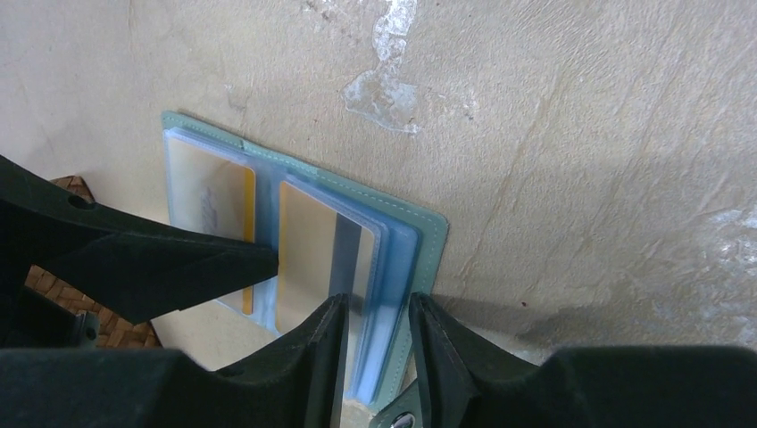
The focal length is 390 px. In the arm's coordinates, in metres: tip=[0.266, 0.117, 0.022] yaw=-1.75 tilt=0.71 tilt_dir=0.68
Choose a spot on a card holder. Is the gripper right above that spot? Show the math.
Card holder: pixel (358, 241)
Where the gripper would land: (395, 300)
Gap right in the picture ≈ -0.015 m
Gap up in the picture ≈ 0.023 m
Picture right, in the arm's axes = (cos(yaw), sin(yaw)) = (cos(-1.75), sin(-1.75)) = (-0.178, -0.984)
Picture up, in the arm's axes = (-sin(yaw), cos(yaw)) = (0.984, -0.178)
Move = gap right × picture right + gap up × picture up = -0.015 × (-0.178, -0.984) + 0.023 × (0.984, -0.178) = (0.025, 0.011) m
Goal = tip + move = (0.266, 0.117) + (0.025, 0.011) = (0.291, 0.128) m
Distance to move = √(0.025² + 0.011²) = 0.027 m
Lined up (within 0.02 m)? 0.027 ≥ 0.02, so no
